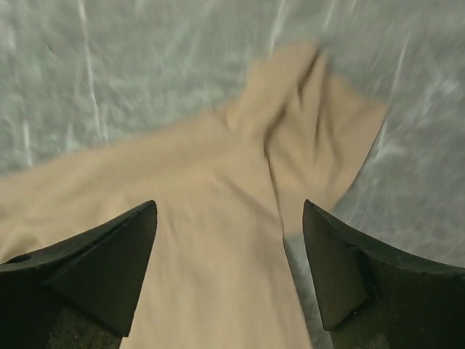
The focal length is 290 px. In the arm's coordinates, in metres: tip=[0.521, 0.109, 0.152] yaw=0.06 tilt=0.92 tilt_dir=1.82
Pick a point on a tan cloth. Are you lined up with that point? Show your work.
Tan cloth: pixel (229, 174)
Spot straight below the gripper: (266, 194)
Gap right in the picture ~ -0.036 m
Gap up in the picture ~ 0.019 m
Picture right, in the arm's axes = (cos(yaw), sin(yaw)) = (cos(0.06), sin(0.06)) = (0.998, 0.060)
Picture up, in the arm's axes = (-sin(yaw), cos(yaw)) = (-0.060, 0.998)
Move = gap right * picture right + gap up * picture up = -0.036 * (0.998, 0.060) + 0.019 * (-0.060, 0.998) = (-0.037, 0.017) m
Target = tip + move = (0.521, 0.109) + (-0.037, 0.017) = (0.484, 0.126) m
Distance to move = sqrt((-0.037)**2 + 0.017**2) = 0.041 m
Lined up (within 0.02 m)? 0.041 >= 0.02, so no
